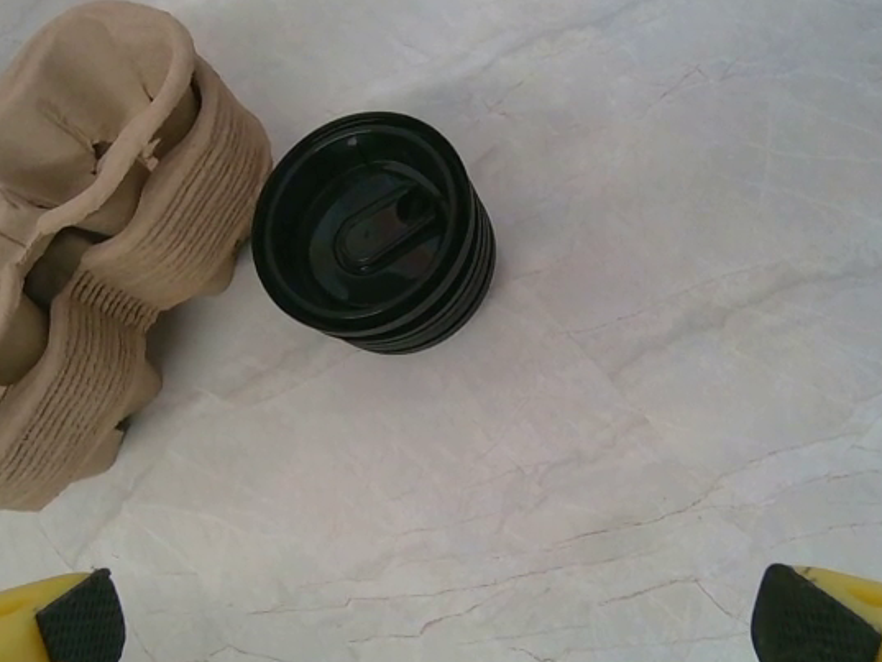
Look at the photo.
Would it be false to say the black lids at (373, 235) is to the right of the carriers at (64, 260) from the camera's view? no
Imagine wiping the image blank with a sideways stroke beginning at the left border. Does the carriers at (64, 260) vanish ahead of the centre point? yes
